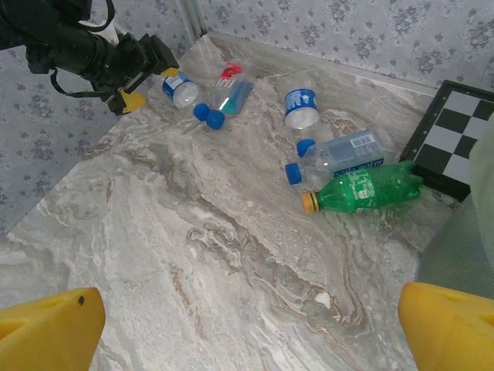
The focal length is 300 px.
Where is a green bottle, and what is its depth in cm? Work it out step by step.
Position in the image: (366, 189)
Edges: (303, 201), (421, 177)
Span in the image = sqrt((421 - 303)^2 + (201 - 177)^2) = 120 px
True span ≈ 15.8 cm
Depth = focal length * true span / span in the image = 300 * 15.8 / 120 = 39.5 cm
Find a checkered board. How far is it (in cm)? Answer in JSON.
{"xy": [456, 132], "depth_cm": 44.4}
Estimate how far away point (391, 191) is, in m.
0.403
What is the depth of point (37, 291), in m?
0.473
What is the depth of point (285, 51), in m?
0.669
